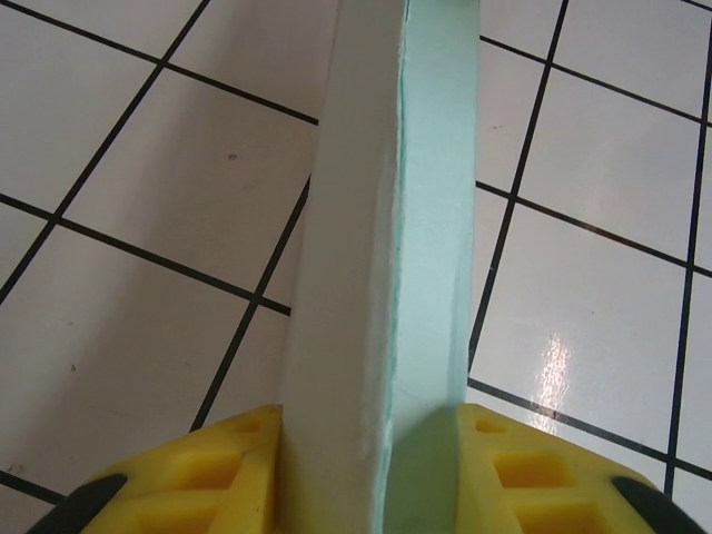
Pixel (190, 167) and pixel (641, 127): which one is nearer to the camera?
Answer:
pixel (190, 167)
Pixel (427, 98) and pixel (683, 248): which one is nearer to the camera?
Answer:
pixel (427, 98)
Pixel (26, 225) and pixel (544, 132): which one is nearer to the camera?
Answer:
pixel (26, 225)
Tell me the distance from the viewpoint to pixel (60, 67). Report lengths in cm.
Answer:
23 cm
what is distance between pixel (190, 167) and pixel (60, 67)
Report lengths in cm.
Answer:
9 cm
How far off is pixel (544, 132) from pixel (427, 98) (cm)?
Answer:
17 cm
